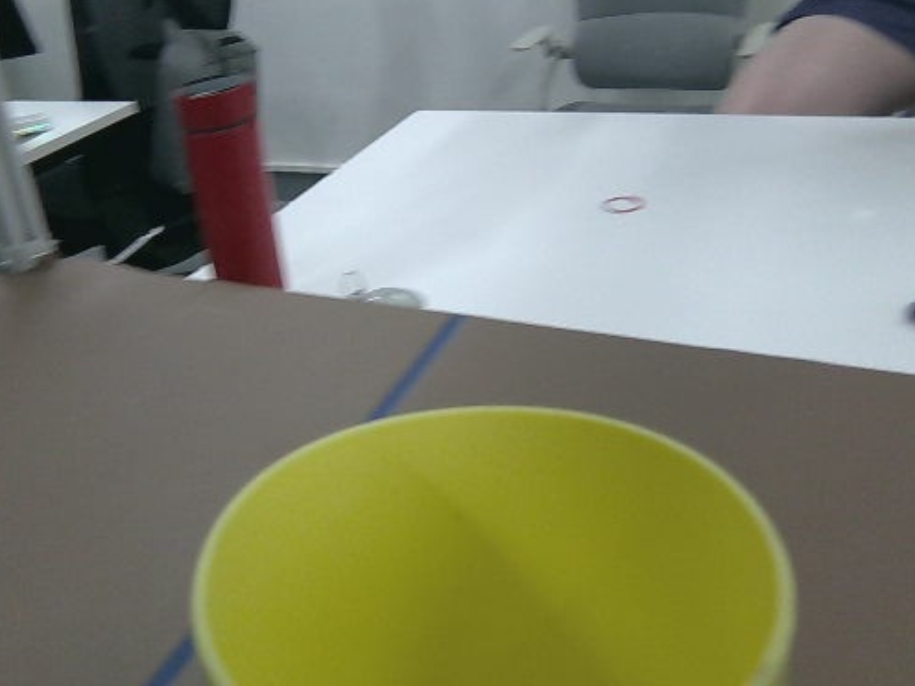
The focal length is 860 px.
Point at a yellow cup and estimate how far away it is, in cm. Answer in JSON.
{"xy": [482, 546], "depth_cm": 15.0}
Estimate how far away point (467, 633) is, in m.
0.15
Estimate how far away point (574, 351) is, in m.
0.51
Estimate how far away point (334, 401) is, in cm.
49.0
